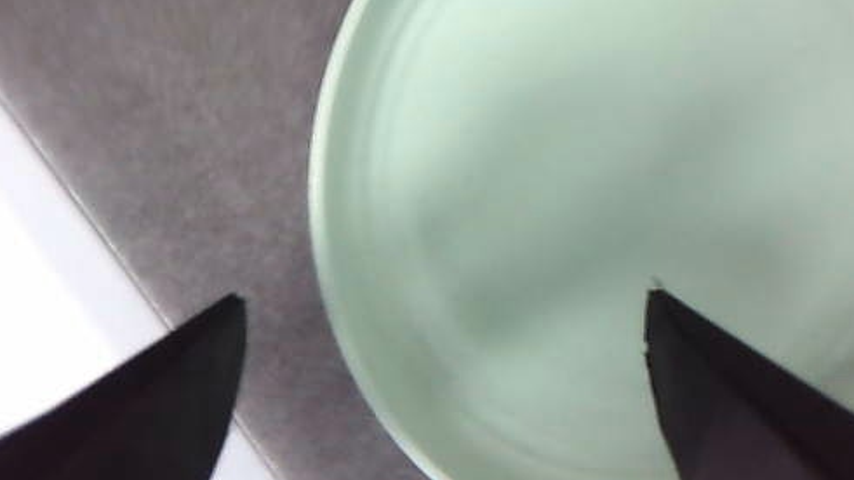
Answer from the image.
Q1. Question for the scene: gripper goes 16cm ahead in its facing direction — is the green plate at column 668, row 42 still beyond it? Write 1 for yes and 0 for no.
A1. 0

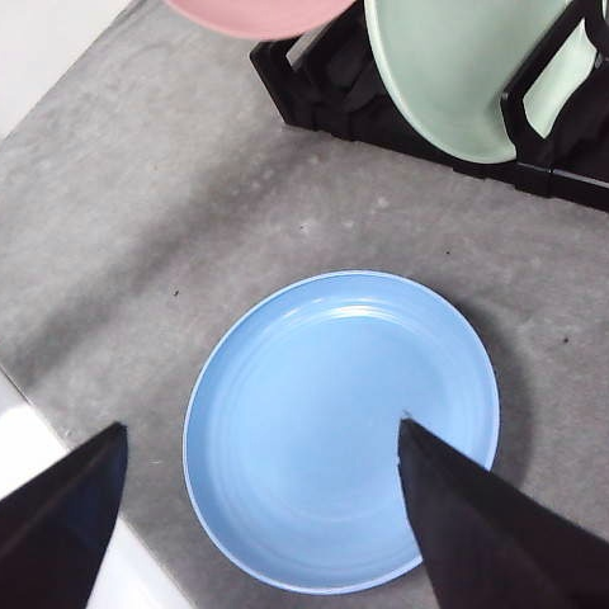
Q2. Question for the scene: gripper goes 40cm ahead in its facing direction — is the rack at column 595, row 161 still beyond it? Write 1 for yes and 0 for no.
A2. 0

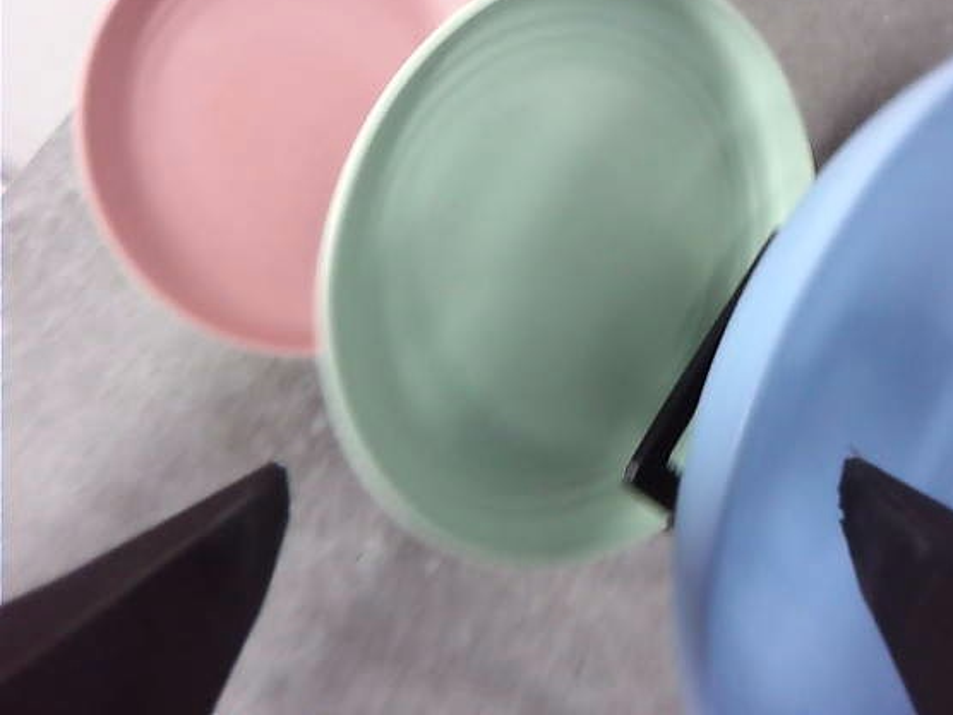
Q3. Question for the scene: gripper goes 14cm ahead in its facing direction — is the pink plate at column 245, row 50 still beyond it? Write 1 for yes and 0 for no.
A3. 1

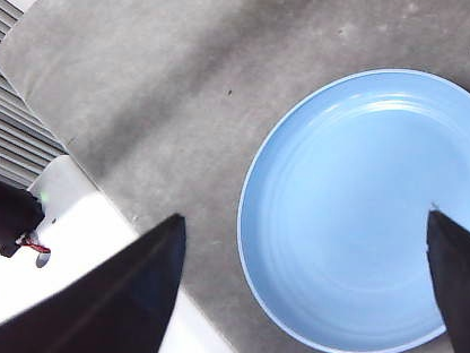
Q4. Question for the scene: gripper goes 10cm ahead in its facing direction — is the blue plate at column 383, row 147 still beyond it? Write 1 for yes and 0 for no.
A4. 1

